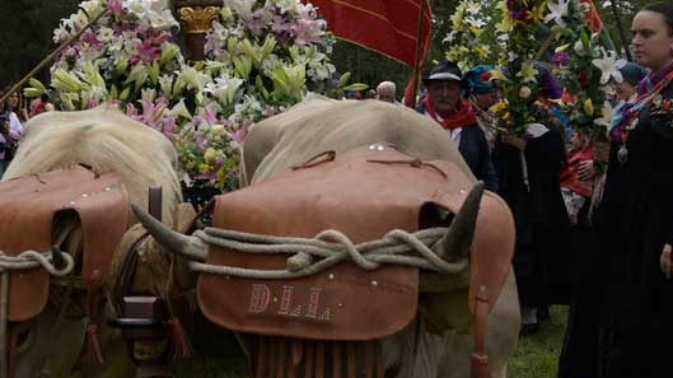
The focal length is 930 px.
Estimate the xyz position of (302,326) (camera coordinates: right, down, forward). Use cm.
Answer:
(-10, 37, 258)

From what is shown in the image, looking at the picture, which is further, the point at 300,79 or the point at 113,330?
the point at 300,79

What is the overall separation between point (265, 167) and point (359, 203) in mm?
1804

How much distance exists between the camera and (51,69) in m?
5.72

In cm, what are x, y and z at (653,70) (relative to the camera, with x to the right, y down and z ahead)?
(158, -61, 499)

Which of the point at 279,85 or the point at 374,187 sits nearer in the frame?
the point at 374,187

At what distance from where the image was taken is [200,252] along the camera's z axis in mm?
2784

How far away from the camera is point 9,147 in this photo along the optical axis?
31.2ft

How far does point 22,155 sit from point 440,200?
7.00 feet

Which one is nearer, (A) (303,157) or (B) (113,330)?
(B) (113,330)

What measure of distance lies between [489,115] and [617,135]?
2.34m

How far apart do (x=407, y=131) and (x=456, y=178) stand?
1.78ft

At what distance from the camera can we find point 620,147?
209 inches

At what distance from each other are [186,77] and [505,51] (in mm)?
2333

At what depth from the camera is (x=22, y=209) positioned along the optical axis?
10.1 feet

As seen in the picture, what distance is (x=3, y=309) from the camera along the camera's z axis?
2.93 metres

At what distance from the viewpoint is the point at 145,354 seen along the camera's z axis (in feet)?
11.2

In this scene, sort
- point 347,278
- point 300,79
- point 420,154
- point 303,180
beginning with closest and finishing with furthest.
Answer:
point 347,278, point 303,180, point 420,154, point 300,79

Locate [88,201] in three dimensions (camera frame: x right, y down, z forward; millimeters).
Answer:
(-874, 49, 3216)

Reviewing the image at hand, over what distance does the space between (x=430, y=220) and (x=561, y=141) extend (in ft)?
17.7

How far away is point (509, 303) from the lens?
367 centimetres

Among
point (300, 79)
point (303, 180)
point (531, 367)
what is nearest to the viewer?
point (303, 180)

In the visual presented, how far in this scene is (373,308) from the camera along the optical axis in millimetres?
2577
